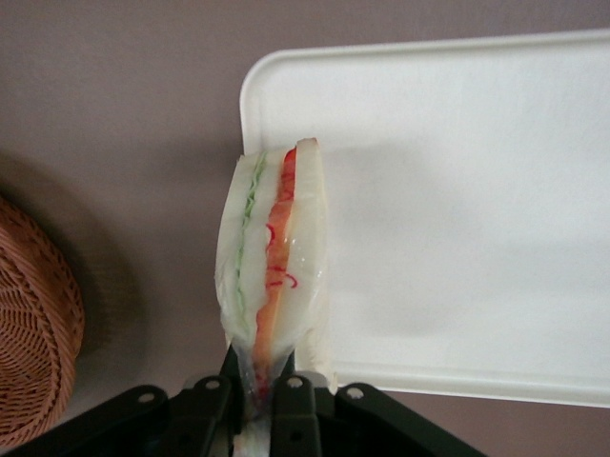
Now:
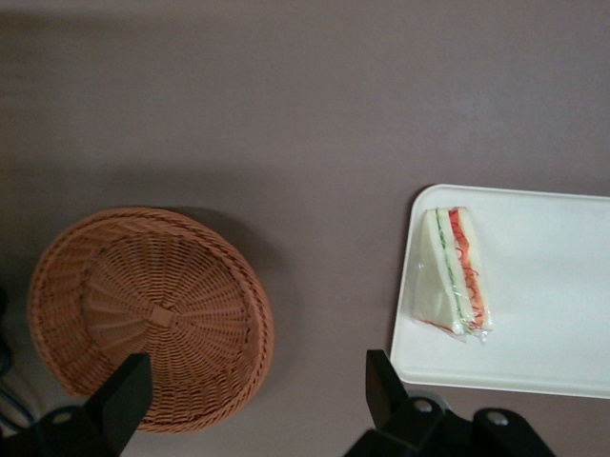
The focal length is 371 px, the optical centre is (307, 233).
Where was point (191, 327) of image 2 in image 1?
out of view
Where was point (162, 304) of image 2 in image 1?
out of view
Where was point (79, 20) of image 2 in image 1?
out of view
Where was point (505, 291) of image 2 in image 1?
[425, 239]
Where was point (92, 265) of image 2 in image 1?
out of view
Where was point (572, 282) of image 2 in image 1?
[542, 215]
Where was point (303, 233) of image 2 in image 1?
[106, 171]
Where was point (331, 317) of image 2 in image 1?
[176, 291]
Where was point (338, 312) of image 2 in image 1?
[184, 283]
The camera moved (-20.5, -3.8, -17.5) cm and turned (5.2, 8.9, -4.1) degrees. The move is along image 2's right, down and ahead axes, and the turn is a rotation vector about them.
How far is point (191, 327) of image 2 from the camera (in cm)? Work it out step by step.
In image 1: out of view, so can't triangulate
Estimated depth: about 47.4 cm
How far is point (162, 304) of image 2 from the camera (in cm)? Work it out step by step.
In image 1: out of view, so can't triangulate
Estimated depth: about 46.6 cm
